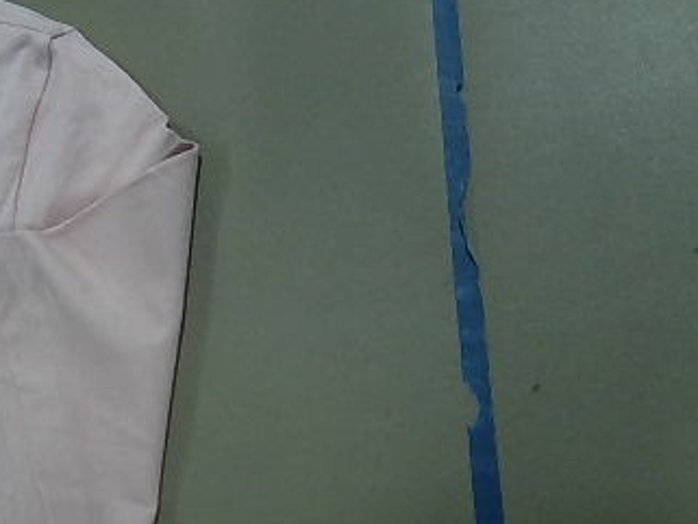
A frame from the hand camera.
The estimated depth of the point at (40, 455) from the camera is 0.40m.
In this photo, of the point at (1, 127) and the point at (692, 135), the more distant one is the point at (1, 127).
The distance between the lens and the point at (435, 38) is 0.41m.
